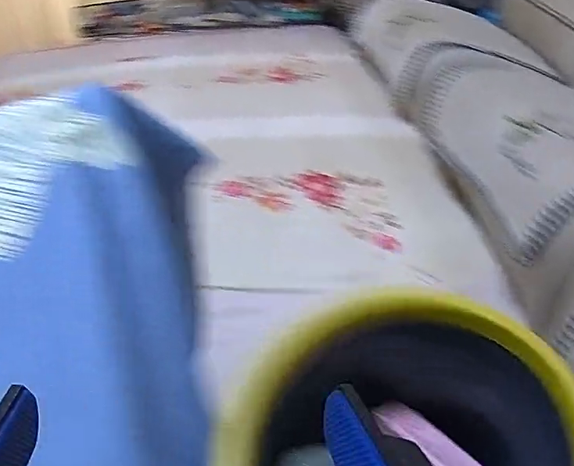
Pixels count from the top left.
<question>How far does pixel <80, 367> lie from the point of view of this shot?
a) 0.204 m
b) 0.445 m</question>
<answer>a)</answer>
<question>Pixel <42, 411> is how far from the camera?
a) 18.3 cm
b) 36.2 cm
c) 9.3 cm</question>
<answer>a)</answer>
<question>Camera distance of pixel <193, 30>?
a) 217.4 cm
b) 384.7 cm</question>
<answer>a)</answer>
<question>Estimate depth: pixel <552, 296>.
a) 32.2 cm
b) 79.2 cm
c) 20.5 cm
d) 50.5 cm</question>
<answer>b)</answer>
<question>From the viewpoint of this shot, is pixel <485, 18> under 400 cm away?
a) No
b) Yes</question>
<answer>b)</answer>
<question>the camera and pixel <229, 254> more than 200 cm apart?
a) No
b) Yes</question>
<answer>a)</answer>
